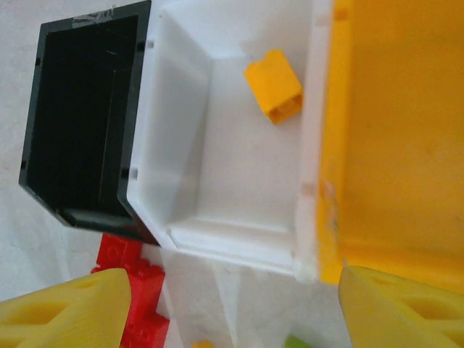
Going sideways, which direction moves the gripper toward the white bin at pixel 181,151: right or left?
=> left
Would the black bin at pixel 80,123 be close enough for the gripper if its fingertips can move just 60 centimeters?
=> yes
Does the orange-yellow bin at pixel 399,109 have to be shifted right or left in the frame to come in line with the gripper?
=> left
